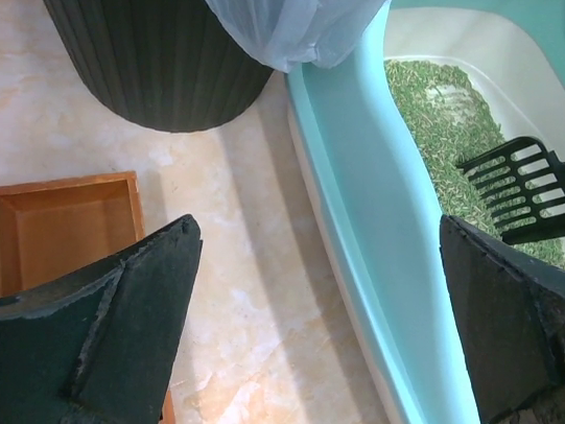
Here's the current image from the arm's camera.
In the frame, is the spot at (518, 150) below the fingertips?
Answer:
Nope.
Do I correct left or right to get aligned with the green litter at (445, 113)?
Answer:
Right.
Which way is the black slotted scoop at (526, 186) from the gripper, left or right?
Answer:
Right.
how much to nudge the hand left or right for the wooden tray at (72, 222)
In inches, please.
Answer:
Left by 7.6 in.
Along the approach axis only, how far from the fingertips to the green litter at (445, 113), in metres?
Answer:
0.291 m.
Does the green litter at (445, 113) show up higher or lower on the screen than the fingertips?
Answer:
Higher.
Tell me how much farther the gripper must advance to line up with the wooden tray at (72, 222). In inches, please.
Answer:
3.6 in.
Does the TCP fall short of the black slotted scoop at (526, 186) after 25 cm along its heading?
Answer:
Nope.
